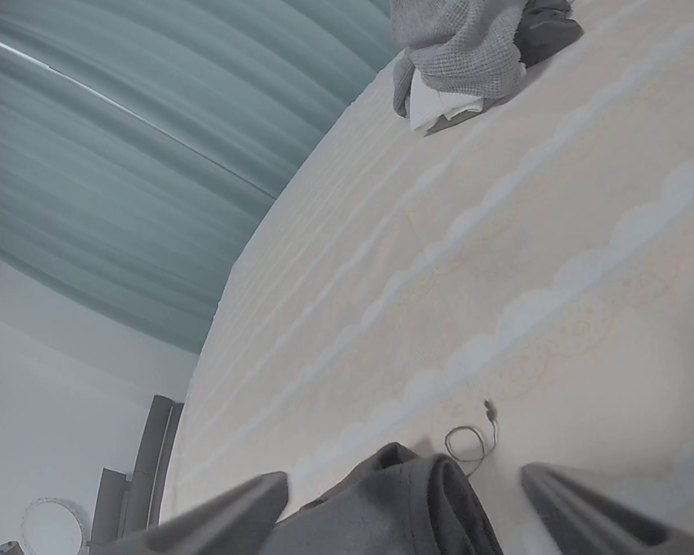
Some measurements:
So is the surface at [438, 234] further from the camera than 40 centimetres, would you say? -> No.
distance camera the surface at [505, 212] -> About 14.0 centimetres.
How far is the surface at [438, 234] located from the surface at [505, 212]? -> About 4.7 centimetres.
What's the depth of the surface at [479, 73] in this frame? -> About 18.0 centimetres.
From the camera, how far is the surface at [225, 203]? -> About 161.5 centimetres.
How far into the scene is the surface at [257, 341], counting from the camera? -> About 41.3 centimetres.
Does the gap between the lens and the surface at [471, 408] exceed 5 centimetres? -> Yes.
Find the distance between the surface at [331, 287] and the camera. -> About 27.8 centimetres.
